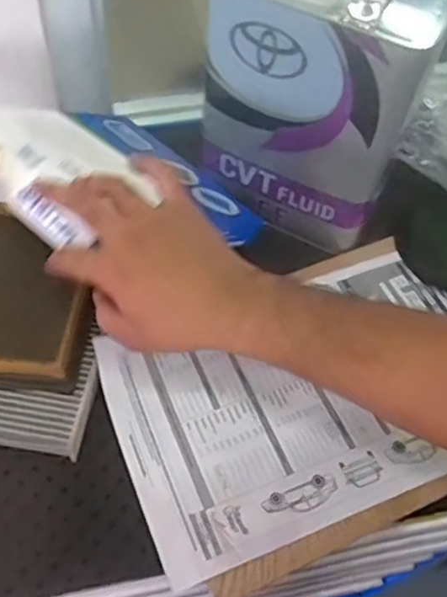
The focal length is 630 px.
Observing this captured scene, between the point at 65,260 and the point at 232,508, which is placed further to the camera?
the point at 232,508

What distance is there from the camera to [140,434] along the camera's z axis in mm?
517

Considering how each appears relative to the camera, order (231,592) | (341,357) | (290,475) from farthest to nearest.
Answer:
(290,475) → (231,592) → (341,357)

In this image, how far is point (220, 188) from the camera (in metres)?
0.638

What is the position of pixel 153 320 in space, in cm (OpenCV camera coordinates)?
(-4.6, 1.5, 41.4)

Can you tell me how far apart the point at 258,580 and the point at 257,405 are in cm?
13.8

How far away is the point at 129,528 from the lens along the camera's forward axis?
0.486 m

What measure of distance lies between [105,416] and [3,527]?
0.114 metres

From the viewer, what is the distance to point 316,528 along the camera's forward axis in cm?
47.4

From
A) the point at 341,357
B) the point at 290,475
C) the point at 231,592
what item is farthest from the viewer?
the point at 290,475

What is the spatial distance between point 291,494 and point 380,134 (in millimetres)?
293

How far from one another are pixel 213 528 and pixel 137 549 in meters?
0.061

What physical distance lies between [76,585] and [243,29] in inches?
17.36

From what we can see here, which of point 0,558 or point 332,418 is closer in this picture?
point 0,558

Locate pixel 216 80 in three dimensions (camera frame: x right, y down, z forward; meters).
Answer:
(-0.006, -0.188, 0.547)

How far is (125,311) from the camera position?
418 mm

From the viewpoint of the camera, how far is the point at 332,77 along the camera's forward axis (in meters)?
0.482

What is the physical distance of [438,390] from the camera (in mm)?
397

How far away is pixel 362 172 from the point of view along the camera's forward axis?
1.772 feet

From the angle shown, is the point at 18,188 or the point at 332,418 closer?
the point at 18,188

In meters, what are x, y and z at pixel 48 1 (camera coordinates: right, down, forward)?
(-0.162, -0.275, 0.580)

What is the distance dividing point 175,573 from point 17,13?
0.493m

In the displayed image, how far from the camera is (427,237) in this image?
0.642 meters
